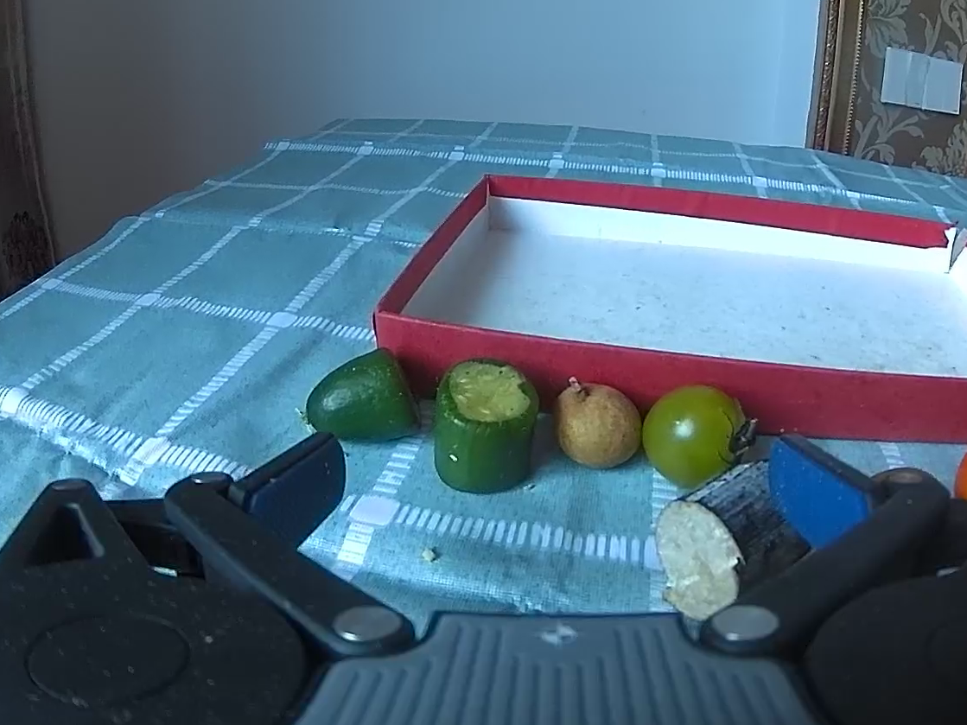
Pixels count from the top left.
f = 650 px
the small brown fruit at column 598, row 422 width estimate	2.8 cm
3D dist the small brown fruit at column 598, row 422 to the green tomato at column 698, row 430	3.2 cm
